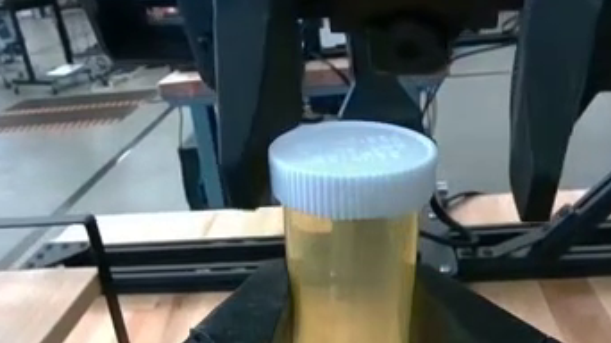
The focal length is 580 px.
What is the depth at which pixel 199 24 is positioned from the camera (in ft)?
0.437

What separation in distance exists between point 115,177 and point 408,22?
3.140 m

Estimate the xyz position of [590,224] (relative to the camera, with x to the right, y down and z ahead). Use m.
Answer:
(0.243, 0.045, 0.490)

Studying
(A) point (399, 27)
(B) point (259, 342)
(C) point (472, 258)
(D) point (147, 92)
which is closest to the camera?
(B) point (259, 342)

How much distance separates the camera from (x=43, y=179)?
3.215m

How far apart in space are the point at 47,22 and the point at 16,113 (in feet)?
3.829

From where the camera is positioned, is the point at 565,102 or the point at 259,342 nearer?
the point at 259,342

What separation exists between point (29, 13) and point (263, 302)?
5.968 m

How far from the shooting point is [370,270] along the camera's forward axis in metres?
0.093

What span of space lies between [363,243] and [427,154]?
1.8cm

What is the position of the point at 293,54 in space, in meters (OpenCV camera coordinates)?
(-0.003, -0.026, 0.132)

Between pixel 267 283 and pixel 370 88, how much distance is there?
0.430 meters

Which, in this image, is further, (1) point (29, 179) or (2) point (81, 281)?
(1) point (29, 179)

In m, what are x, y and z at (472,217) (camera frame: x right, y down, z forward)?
(0.174, 0.048, 0.602)

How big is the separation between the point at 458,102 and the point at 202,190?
2.197 meters

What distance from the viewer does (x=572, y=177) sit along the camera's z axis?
2.619 metres

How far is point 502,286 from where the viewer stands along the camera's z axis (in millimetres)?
512

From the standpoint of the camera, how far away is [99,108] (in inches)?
177.56

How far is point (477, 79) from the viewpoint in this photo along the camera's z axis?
3.775 m

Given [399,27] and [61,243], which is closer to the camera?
[399,27]

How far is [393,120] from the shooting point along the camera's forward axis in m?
0.489

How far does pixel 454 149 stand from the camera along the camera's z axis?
2.836 metres

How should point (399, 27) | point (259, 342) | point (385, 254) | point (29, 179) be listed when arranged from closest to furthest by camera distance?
point (259, 342) → point (385, 254) → point (399, 27) → point (29, 179)
